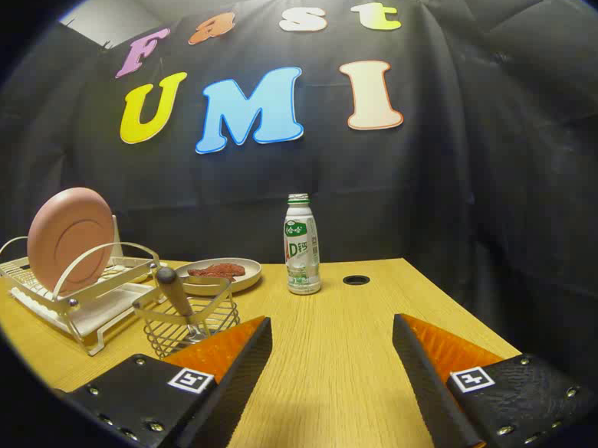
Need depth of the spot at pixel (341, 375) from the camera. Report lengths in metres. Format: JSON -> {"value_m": 0.196}
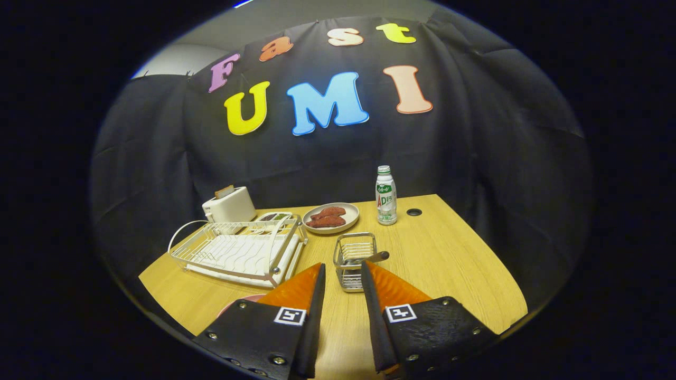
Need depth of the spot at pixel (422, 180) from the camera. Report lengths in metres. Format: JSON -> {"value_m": 0.709}
